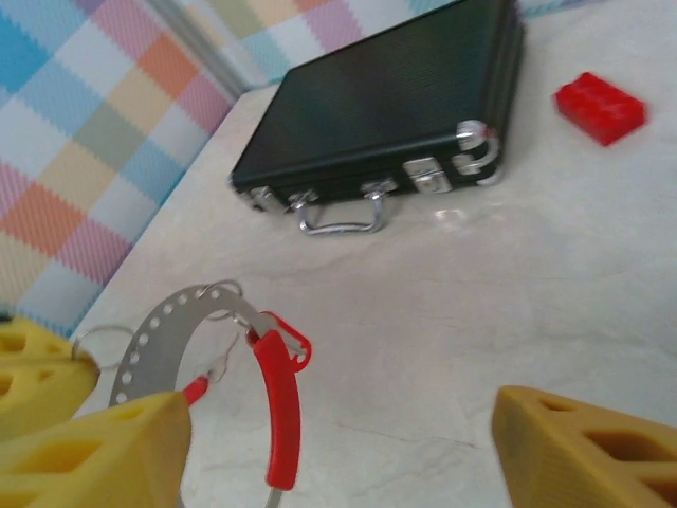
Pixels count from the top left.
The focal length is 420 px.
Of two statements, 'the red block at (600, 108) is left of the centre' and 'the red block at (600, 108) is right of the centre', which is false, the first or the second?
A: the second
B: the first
B
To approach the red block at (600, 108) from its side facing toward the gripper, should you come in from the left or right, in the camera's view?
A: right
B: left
B
